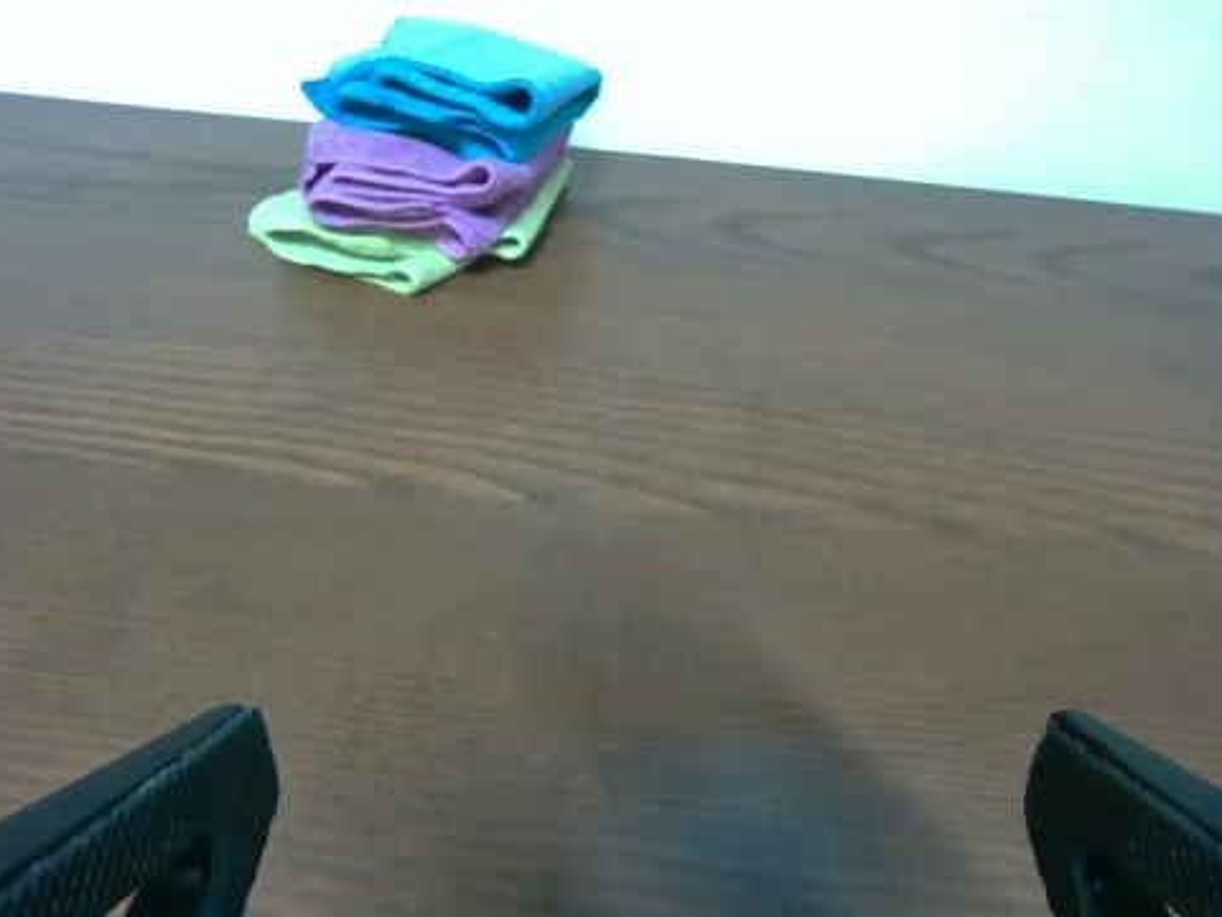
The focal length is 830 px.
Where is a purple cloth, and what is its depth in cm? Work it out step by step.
Position in the image: (380, 182)
Opposite edges: (301, 187), (530, 196)
Apparent span = √((530 − 301)² + (196 − 187)²) = 229 px
Actual span ≈ 11.7 cm
Distance from the camera = focal length × actual span / apparent span = 830 × 11.7 / 229 = 42.4 cm
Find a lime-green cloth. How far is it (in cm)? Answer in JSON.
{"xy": [388, 258], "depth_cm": 42.2}
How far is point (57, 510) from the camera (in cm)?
29.7
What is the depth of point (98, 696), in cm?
24.6
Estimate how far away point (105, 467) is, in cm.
31.5
